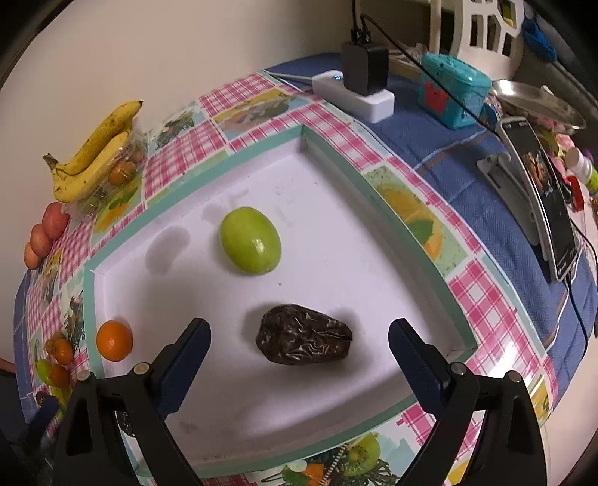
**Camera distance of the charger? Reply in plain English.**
Looking through the camera, the charger is about 20.8 cm away.

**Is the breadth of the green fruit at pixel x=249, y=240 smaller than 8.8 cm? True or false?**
True

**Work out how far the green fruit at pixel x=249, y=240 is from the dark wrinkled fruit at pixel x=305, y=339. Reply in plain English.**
The 3D distance between the green fruit at pixel x=249, y=240 and the dark wrinkled fruit at pixel x=305, y=339 comes to 7.0 cm.

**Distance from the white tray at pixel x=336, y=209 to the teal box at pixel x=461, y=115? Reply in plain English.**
From the teal box to the white tray it is 21.7 cm.

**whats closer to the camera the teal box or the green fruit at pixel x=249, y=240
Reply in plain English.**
Comparing how far the teal box and the green fruit at pixel x=249, y=240 are from the camera, the nearer is the green fruit.

